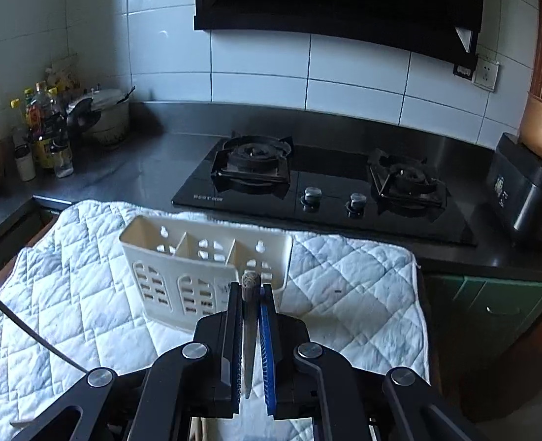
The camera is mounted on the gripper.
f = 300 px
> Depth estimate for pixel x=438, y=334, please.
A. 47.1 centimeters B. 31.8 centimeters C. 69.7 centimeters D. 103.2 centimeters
C. 69.7 centimeters
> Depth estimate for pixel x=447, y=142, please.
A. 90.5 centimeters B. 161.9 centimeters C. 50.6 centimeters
A. 90.5 centimeters
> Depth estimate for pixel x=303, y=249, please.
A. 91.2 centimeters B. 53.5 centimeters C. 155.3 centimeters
B. 53.5 centimeters
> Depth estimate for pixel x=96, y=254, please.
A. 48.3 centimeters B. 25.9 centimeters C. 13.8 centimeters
A. 48.3 centimeters
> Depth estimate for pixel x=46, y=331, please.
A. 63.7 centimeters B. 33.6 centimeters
B. 33.6 centimeters
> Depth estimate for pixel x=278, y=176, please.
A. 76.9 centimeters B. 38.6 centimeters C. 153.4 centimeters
A. 76.9 centimeters
